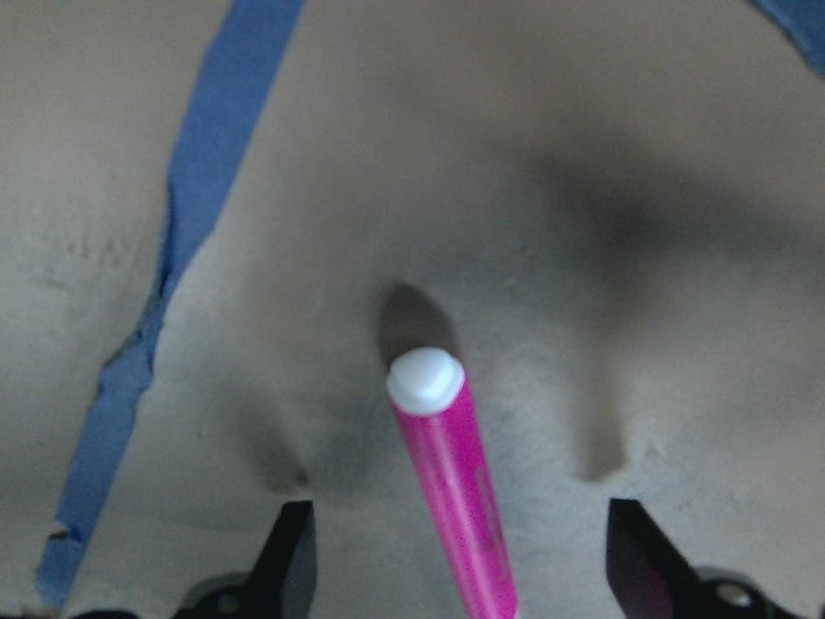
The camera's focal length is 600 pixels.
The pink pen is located 3.6 cm from the end effector's fingertips.
